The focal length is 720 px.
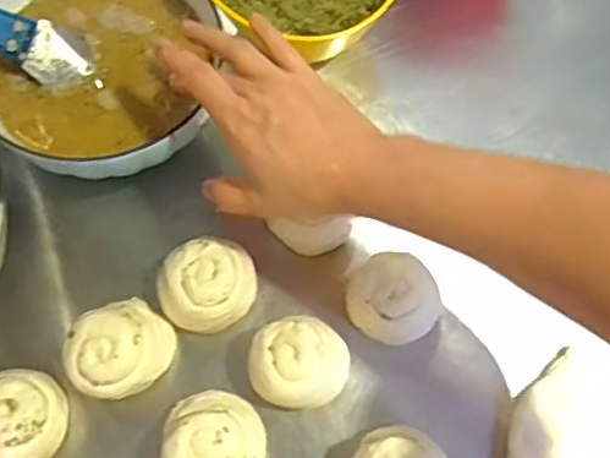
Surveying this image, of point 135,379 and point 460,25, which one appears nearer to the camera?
point 135,379

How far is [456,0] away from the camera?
63.6 centimetres

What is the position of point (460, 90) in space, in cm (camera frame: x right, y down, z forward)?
(13.0, -11.7, 59.8)

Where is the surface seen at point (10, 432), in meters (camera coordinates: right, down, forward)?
(-0.180, 0.125, 0.444)

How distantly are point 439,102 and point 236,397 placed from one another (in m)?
0.291

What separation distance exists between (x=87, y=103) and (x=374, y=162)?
23.5cm

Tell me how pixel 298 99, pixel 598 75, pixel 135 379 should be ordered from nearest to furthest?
pixel 298 99 → pixel 135 379 → pixel 598 75

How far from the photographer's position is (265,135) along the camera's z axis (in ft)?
1.340

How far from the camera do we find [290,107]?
16.27 inches

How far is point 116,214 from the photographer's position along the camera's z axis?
568 mm

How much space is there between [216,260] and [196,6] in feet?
0.629

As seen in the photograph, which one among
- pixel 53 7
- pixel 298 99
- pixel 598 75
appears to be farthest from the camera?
pixel 598 75

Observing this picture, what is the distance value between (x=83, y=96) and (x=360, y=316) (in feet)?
0.820

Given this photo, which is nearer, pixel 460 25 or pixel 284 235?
pixel 284 235

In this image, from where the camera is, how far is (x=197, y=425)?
442 millimetres

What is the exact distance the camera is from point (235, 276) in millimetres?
484

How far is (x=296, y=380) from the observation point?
457mm

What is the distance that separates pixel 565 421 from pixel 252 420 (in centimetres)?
21.7

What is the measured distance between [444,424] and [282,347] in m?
0.239

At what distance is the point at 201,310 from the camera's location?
47.8 cm

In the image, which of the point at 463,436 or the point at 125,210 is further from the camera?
the point at 463,436

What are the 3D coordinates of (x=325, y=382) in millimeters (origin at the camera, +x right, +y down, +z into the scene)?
(14, 100, 465)

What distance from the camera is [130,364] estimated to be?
1.517 ft
